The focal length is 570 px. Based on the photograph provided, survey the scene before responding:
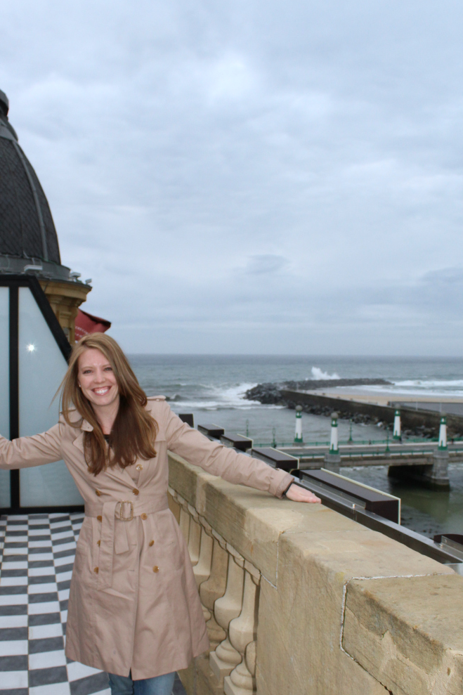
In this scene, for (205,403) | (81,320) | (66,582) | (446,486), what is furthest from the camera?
(205,403)

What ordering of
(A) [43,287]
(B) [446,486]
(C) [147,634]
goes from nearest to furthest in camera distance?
(C) [147,634] < (A) [43,287] < (B) [446,486]

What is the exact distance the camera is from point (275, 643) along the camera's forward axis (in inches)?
60.6

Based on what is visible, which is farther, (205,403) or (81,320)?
(205,403)

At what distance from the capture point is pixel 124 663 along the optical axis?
169cm

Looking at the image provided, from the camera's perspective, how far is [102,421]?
190 cm

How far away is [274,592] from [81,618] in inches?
26.7

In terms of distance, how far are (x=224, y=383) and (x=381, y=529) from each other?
7634 cm

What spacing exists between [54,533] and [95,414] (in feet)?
11.8

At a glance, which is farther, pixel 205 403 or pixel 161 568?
pixel 205 403

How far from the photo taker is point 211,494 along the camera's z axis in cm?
212

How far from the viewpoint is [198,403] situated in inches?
2203

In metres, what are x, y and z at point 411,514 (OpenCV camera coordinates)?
(6.95, 6.50, 21.89)

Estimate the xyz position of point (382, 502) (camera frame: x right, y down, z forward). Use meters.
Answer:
(0.48, 0.49, 1.79)

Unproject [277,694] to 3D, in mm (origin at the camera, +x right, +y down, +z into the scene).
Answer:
(128, 967, 1529)

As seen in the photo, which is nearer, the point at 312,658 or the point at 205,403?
the point at 312,658

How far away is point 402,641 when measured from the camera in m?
0.99

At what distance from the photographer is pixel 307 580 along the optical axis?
1.36 metres

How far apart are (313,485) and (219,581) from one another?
527 millimetres

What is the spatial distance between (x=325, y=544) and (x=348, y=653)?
295 mm

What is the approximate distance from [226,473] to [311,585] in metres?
0.62

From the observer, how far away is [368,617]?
1.10 metres

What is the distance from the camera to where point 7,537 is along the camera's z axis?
15.8ft
